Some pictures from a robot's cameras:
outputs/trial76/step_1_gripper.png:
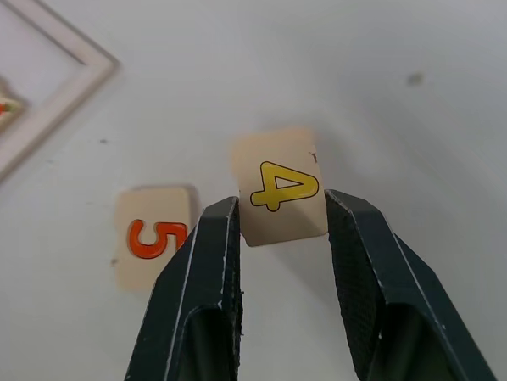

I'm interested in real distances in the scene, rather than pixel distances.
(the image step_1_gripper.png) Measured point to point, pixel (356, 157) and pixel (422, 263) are 81 mm apart.
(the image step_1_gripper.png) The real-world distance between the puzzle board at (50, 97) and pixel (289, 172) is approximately 114 mm.
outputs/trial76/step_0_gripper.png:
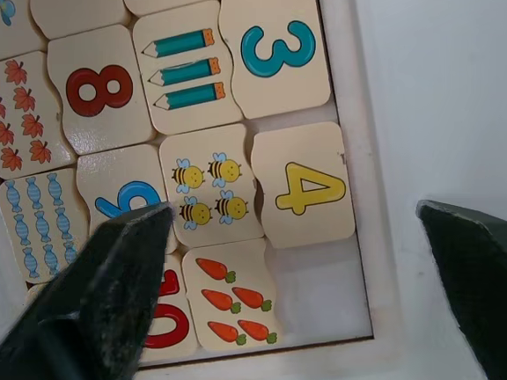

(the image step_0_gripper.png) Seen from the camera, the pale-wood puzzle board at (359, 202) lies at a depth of 107 mm.
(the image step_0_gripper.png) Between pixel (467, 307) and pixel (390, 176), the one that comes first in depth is pixel (467, 307).
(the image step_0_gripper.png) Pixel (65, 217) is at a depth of 117 mm.
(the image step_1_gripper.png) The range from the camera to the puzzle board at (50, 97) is 144 mm.
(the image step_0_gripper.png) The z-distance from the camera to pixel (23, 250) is 121 mm.
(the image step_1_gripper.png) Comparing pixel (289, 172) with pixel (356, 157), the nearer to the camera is pixel (289, 172).
